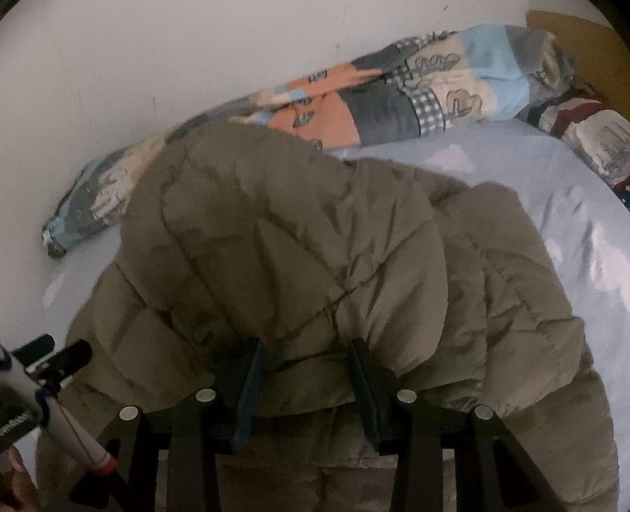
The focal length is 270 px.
Camera distance of pixel (266, 315)? I need it in inches. Reply in plain English.
About 5.0in.
what is distance of pixel (479, 147) to the camera
I need it in inches. Reply in plain English.
I'd estimate 15.3in.
I need the actual distance from pixel (266, 315) to pixel (479, 147), not the on-screen one. I need it in inches. Reply in plain English.
It comes to 18.8in.
Where along the depth axis is pixel (401, 284), counting from the camera? I need it in inches. Reply in plain English.
Estimated at 4.7in.
Please estimate how far pixel (288, 471) lies from pixel (362, 488). I need it in inches. Reply in plain English.
I get 1.6in.
I want to know how far pixel (366, 264) is from the camera. I need it in inches. Reply in plain English.
About 5.1in.
Could you work out the distance between pixel (366, 264) and pixel (217, 288)? I need it in inches. Reply in plain English.
It comes to 3.1in.
